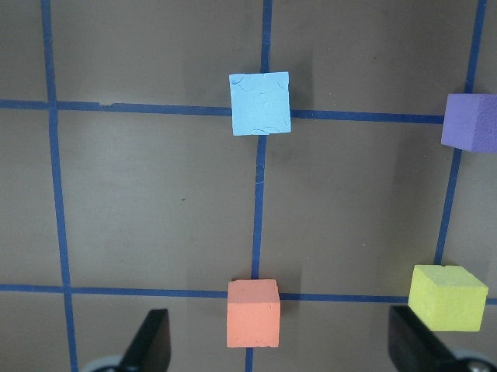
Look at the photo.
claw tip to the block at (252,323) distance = 27.7 cm
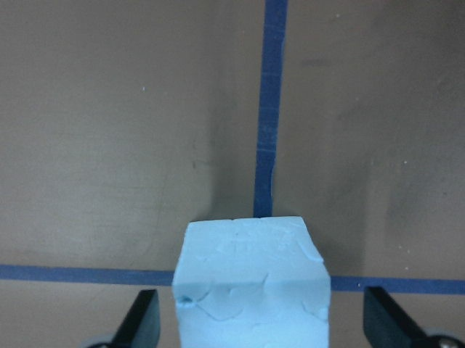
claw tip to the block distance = 3.9 cm
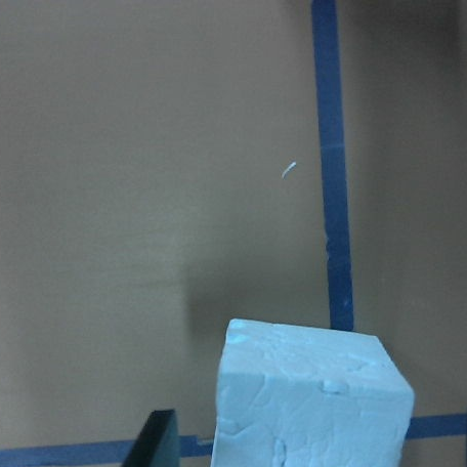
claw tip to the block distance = 2.2 cm
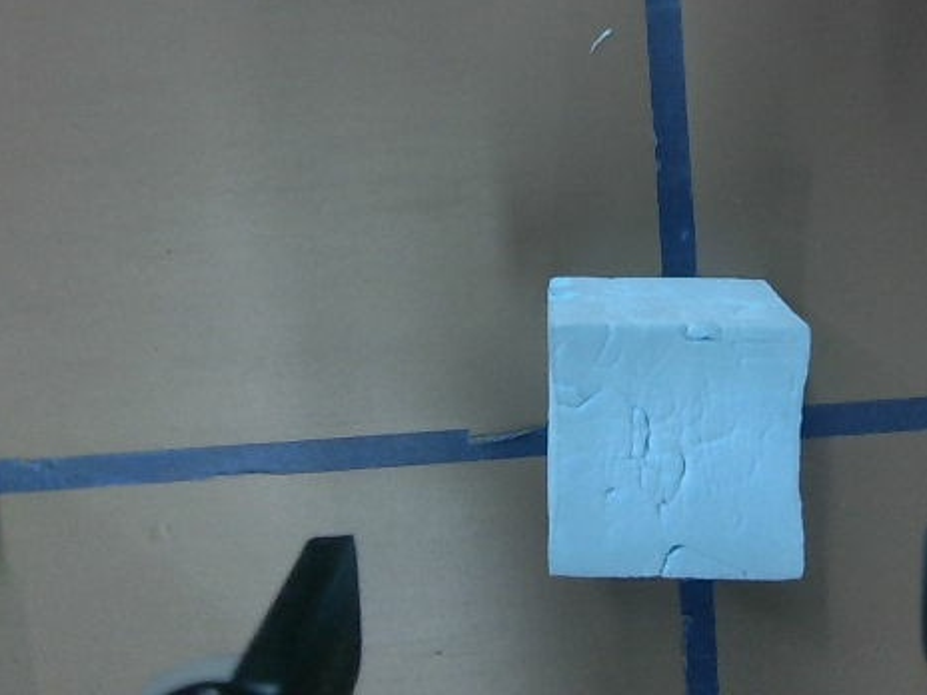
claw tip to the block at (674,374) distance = 5.4 cm
